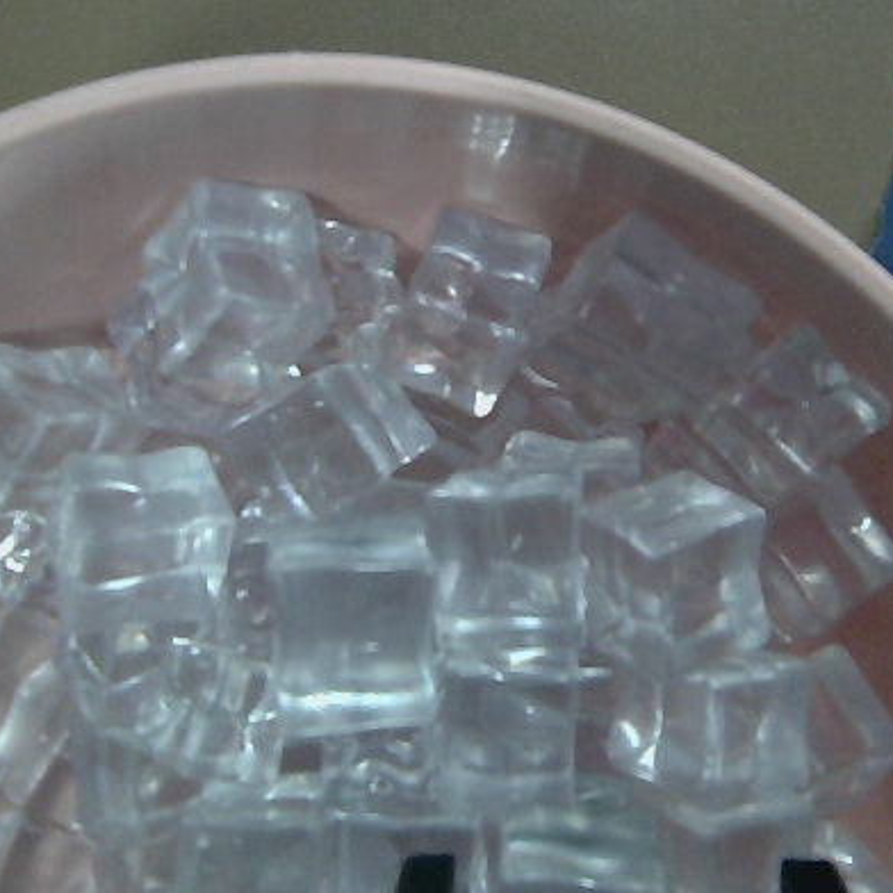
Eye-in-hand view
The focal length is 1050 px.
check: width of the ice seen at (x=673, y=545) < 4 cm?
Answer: yes
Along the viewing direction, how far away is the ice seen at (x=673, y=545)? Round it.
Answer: 16 cm
